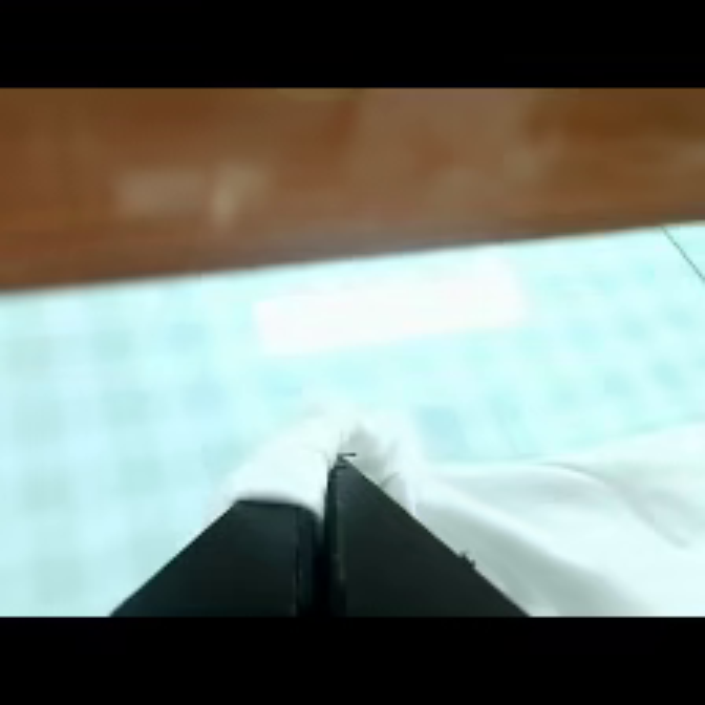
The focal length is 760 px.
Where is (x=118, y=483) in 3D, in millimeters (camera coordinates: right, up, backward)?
(-178, -101, -641)

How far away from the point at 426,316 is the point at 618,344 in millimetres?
232

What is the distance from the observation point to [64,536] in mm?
604

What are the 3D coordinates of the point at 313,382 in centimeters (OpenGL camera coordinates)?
(-1.5, -1.7, -74.1)

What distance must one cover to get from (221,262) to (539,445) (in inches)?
14.94

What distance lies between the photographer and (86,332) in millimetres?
717

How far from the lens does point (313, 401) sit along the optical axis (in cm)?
72.8

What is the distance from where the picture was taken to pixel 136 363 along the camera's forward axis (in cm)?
70.8

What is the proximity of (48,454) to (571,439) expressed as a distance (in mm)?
502

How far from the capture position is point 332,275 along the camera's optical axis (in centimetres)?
82.7

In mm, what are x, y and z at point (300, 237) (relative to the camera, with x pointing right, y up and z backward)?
(-31, 142, -848)

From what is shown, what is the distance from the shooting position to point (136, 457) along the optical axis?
0.657m

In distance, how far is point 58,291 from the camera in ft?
2.418

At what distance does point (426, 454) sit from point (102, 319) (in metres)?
0.337

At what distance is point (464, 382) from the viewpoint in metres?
0.779

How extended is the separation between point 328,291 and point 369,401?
140 millimetres

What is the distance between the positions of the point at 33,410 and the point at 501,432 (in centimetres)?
44.2

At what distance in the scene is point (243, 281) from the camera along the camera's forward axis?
797 millimetres
